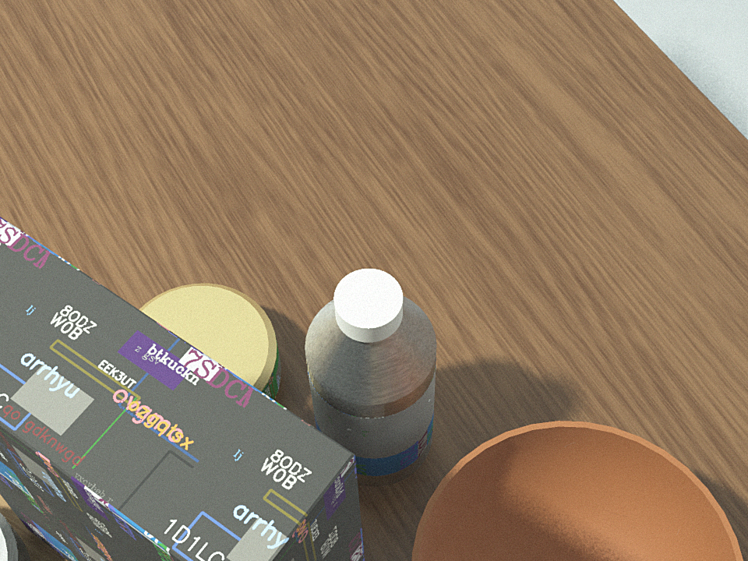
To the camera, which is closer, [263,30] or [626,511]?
[626,511]

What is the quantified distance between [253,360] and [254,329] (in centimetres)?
1.9

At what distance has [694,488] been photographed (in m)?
0.57

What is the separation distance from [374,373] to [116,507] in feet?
0.55

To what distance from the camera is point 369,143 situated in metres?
0.75

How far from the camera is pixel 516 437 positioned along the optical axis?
22.90 inches

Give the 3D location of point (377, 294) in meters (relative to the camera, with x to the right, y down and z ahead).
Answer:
(0.002, 0.006, 0.528)

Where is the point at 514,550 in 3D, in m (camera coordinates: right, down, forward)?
(0.071, 0.135, 0.609)

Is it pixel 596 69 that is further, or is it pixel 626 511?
pixel 596 69

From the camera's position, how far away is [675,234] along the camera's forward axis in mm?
711

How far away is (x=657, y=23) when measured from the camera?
1.95m

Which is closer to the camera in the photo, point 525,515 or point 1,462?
point 1,462

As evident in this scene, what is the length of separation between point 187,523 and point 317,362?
16.4 centimetres

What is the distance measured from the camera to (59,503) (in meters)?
0.47

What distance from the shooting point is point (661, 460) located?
575 millimetres

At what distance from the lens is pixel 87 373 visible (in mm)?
429

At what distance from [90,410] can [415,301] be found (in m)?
0.30
